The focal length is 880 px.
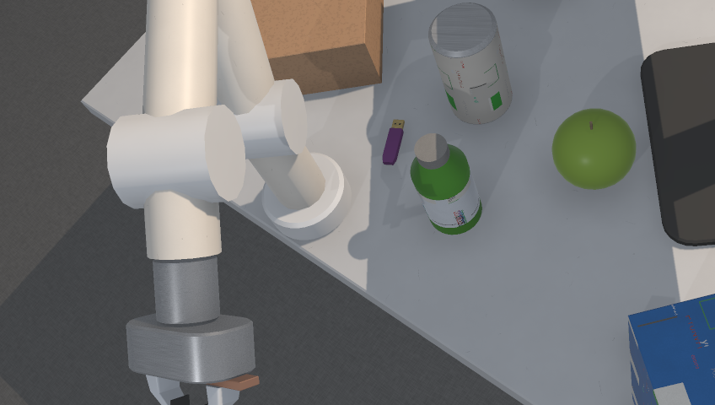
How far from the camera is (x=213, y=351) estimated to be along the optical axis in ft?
1.963

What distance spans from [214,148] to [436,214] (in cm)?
29.8

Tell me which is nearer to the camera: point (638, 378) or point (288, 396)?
point (638, 378)

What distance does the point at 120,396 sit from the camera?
158.2 centimetres

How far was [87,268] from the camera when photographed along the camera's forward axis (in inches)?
68.60

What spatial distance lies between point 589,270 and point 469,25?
0.255 metres

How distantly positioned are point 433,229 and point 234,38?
283mm

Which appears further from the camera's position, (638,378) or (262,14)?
(262,14)

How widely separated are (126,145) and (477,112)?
41.2 centimetres

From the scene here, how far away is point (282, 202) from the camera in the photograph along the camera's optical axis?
0.896m

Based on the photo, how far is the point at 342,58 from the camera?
95.1 cm

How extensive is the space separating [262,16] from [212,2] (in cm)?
33.6

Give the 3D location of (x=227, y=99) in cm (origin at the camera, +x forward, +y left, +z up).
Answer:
(76.7, 11.3, 8.9)

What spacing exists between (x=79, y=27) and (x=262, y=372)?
1.038 meters

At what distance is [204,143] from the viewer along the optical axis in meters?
0.589

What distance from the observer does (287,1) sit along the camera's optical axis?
989 millimetres

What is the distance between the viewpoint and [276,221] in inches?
35.35

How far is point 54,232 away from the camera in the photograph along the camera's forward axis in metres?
1.812

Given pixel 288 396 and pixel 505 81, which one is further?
pixel 288 396

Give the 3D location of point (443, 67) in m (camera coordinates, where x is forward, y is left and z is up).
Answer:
(0.855, -0.083, 0.130)

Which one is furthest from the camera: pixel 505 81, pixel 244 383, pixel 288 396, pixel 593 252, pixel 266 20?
pixel 288 396

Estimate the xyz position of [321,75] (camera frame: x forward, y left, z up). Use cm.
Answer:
(97.8, 4.0, 14.1)

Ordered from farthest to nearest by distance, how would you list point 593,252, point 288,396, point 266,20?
point 288,396, point 266,20, point 593,252
